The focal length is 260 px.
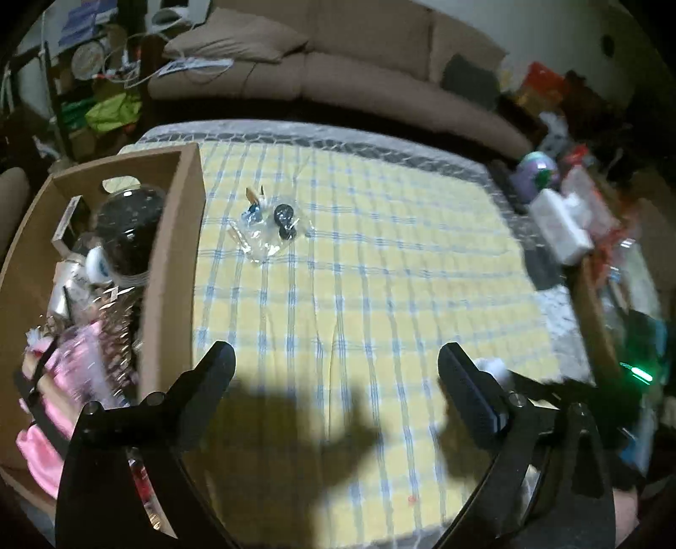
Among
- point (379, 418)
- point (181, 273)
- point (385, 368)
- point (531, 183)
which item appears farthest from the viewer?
point (531, 183)

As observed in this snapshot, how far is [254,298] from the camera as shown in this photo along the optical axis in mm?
248

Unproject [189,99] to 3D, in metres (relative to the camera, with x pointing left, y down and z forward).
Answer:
(0.537, -0.633, 0.688)

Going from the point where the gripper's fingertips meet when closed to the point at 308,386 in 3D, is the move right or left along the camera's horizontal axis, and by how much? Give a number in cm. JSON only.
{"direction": "left", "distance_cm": 2.4}

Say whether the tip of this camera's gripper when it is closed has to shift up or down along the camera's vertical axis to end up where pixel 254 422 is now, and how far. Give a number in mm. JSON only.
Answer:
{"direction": "down", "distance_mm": 92}

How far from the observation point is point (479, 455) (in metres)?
0.20

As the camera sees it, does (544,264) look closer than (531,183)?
Yes

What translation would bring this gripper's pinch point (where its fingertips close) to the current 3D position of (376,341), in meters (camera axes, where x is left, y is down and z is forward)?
(-0.041, 0.035, 0.124)

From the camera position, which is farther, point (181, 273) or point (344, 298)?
point (344, 298)

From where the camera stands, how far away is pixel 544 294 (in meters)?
0.36

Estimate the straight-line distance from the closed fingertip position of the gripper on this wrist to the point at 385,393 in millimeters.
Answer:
134

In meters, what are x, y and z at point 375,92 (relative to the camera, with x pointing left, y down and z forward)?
(-0.150, -0.678, 0.810)

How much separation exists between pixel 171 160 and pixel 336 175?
0.24 metres

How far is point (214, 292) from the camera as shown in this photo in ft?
0.79

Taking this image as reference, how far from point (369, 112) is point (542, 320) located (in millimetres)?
890

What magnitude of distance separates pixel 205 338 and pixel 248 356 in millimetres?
44

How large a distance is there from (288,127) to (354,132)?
0.450 ft

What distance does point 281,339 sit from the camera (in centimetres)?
23.3

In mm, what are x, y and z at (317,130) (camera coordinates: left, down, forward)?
(37, -279, 461)

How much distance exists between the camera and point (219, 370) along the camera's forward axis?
0.10 meters

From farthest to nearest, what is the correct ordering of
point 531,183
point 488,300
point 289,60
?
point 289,60 → point 531,183 → point 488,300

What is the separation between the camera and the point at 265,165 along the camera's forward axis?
360mm

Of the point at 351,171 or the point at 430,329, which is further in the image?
the point at 351,171

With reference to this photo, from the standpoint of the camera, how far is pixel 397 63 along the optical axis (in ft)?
3.50

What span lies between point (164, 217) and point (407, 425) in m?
0.28

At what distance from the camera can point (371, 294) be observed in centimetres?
28.4

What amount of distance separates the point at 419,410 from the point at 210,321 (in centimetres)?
22.1
